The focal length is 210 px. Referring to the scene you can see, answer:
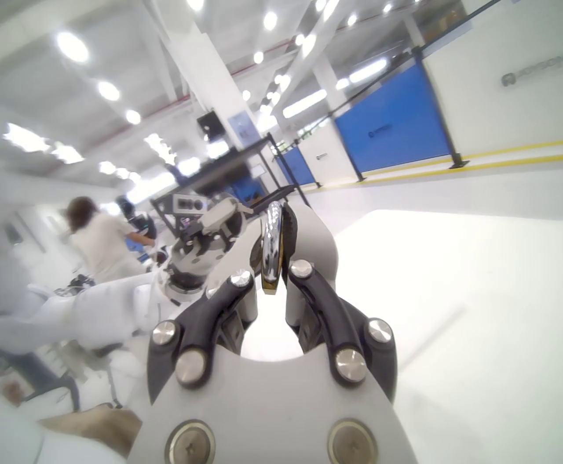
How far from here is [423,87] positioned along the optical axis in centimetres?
181.2

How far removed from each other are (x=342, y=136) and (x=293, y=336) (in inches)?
114.95

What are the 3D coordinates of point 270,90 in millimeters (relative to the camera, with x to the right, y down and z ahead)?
(-275, -3710, 6053)

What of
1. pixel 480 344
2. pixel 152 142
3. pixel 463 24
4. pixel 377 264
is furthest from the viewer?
pixel 152 142

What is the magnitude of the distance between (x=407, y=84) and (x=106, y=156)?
6247 millimetres

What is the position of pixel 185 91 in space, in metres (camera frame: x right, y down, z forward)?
(-2.119, -2.886, 4.673)

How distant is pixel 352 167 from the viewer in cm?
302.7

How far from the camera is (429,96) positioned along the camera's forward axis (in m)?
1.817

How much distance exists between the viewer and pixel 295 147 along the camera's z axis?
12.476 ft

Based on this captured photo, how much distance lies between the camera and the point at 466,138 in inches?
70.01

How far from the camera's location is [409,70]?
1.802 meters

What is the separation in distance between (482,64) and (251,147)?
5.827 feet

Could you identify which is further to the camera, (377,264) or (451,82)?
(451,82)

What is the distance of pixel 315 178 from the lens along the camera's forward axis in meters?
3.905

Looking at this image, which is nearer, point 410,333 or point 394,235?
point 410,333

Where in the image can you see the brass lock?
[271,250]

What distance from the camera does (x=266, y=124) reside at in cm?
633.1

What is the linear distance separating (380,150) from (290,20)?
3.624m
